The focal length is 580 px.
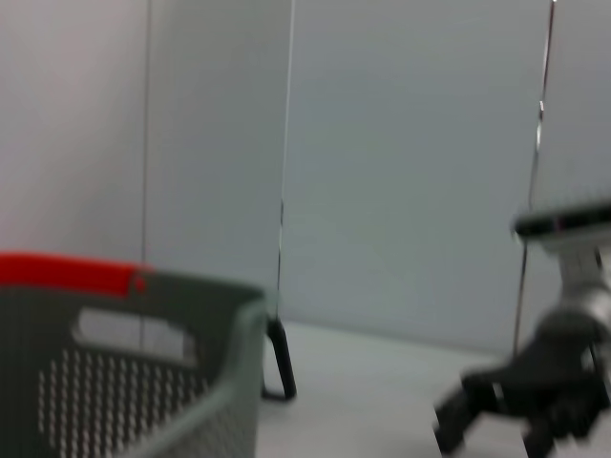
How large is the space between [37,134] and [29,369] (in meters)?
0.199

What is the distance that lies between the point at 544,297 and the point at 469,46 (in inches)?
15.26

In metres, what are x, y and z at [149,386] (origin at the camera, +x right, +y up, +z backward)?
(-0.108, -0.111, -0.422)

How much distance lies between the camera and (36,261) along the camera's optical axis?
0.445 meters

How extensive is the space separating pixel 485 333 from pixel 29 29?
0.733 meters

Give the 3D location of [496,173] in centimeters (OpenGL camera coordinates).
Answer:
(29.5, 8.9, -87.3)

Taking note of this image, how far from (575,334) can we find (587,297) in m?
0.040

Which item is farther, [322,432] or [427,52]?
[427,52]

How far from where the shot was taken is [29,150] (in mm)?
499

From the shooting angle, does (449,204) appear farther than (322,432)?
Yes

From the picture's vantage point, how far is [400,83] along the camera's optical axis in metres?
0.908

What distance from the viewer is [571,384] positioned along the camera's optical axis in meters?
0.387

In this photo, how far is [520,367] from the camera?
411mm

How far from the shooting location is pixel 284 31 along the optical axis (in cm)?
91.7

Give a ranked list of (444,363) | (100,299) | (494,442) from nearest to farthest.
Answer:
(100,299) → (494,442) → (444,363)

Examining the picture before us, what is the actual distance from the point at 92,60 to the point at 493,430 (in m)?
0.547

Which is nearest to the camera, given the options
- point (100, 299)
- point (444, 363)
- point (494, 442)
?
point (100, 299)

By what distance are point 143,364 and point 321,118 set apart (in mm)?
625

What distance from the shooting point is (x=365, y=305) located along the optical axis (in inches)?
38.05

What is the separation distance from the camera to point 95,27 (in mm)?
553

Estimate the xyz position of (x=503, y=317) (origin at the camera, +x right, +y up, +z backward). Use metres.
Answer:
(0.310, -0.129, -0.888)

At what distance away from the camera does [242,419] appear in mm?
324

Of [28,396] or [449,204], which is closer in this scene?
[28,396]
